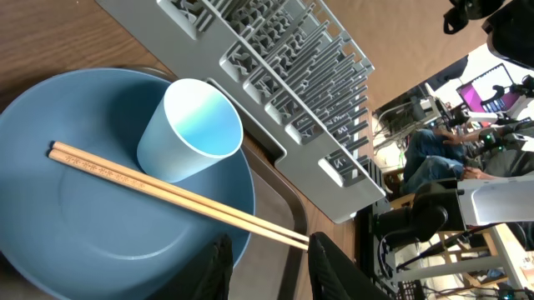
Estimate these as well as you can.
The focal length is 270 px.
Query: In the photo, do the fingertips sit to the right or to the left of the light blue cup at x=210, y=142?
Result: right
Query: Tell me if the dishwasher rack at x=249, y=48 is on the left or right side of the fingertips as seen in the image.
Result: left
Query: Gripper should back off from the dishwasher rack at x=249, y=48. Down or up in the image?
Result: down
